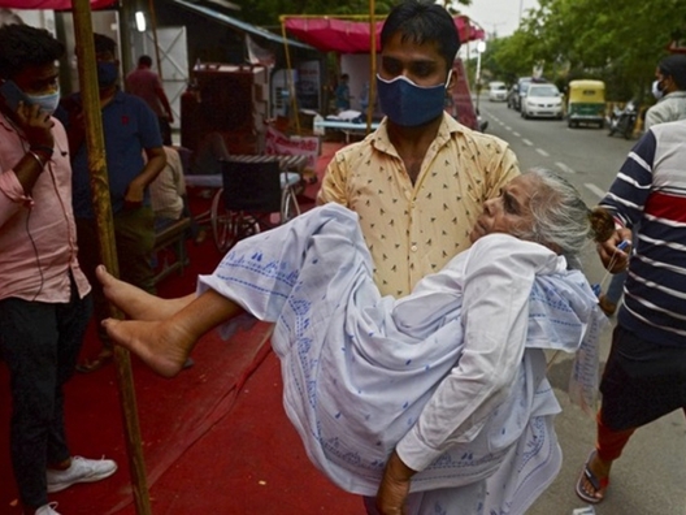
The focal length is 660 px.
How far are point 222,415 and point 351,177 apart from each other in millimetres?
2270

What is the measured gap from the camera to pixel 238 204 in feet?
20.7

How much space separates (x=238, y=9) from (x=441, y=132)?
18213 millimetres

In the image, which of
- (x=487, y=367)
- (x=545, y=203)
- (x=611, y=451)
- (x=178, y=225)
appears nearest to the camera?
(x=487, y=367)

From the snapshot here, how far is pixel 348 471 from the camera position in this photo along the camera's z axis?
1623 millimetres

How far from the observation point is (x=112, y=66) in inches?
148

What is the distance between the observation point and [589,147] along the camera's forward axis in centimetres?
1757

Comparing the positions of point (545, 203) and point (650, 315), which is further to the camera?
point (650, 315)

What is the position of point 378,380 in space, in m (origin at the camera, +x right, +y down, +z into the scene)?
(0.08, 0.28, 1.51)

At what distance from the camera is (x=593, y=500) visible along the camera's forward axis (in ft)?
9.99

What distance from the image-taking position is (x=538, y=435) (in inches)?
73.2

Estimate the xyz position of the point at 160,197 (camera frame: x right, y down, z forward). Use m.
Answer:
(-1.64, -0.54, 5.97)

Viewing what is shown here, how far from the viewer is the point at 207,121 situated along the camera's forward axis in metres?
8.96

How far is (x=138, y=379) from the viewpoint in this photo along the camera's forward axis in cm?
423

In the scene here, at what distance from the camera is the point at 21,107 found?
2.39 metres

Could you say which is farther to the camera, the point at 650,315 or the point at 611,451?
the point at 611,451

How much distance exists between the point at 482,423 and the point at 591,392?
2.07 feet

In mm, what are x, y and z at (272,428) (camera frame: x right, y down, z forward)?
(-401, 971, 3751)

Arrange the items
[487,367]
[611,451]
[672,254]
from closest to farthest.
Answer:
1. [487,367]
2. [672,254]
3. [611,451]

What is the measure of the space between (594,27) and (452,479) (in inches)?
1109

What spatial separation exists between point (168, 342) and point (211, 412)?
2.34 m

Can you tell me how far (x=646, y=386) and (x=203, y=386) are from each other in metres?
2.71

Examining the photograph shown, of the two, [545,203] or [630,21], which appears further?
[630,21]
